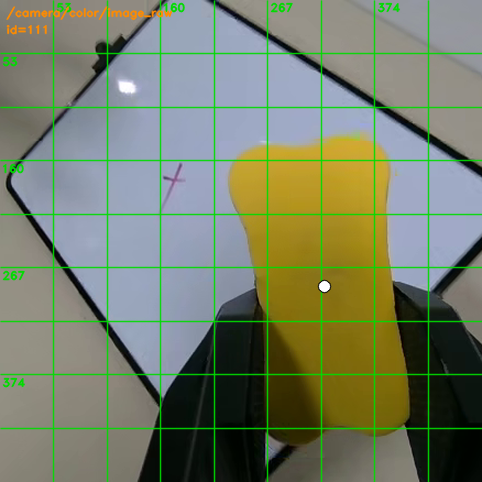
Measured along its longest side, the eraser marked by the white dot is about 0.06 meters.
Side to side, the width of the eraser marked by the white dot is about 0.03 meters.
